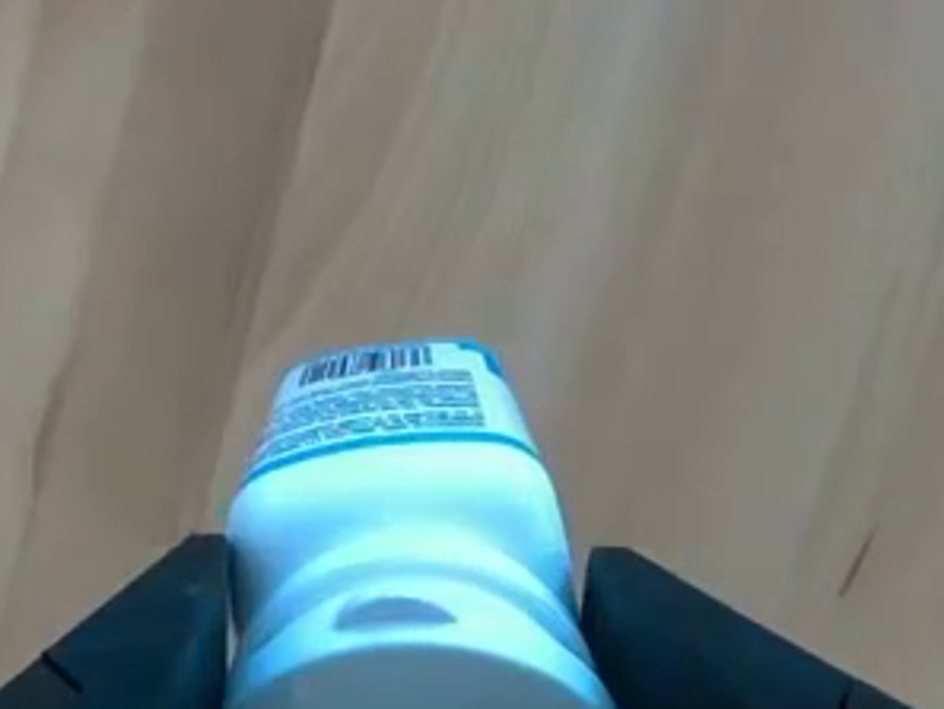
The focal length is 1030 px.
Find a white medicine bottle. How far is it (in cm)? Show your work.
Location: (405, 643)
Opposite edges: (230, 659), (592, 659)
Size in the image = 592 − 230 = 362 px
True size ≈ 3.2 cm
Distance = focal length × true size ÷ size in the image = 1030 × 3.2 ÷ 362 = 9.1 cm
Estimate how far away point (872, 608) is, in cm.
37.5
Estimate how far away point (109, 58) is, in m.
0.32
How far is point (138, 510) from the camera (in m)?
0.35
